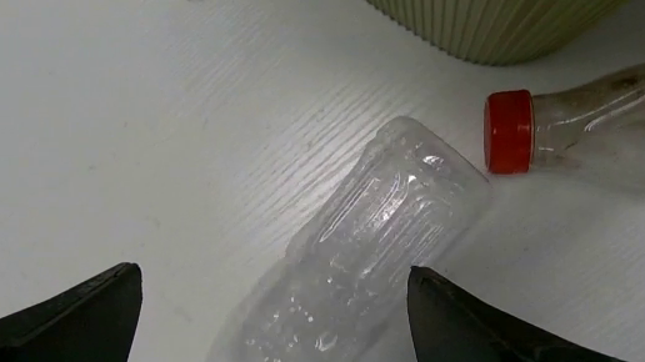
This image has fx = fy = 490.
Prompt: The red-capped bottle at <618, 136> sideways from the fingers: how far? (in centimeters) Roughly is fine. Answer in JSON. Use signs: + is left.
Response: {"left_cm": -15}

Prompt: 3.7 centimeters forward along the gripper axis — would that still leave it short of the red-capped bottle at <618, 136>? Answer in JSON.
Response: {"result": true}

